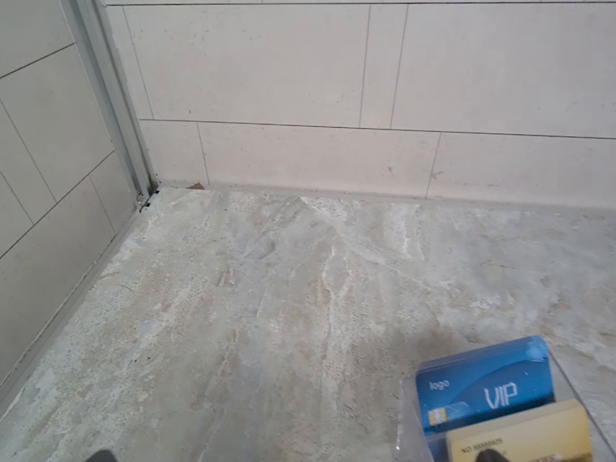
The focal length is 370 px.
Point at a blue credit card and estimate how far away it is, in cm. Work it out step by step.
Position in the image: (482, 384)
Opposite edges: (421, 418), (552, 383)
Span in pixels = √((552 - 421)² + (418 - 383)²) = 136 px
Physical span ≈ 8.7 cm
Depth = focal length · physical span / span in pixels = 370 · 8.7 / 136 = 23.7 cm
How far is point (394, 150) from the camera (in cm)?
46.9
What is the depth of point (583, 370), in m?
0.297
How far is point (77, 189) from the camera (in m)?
0.440
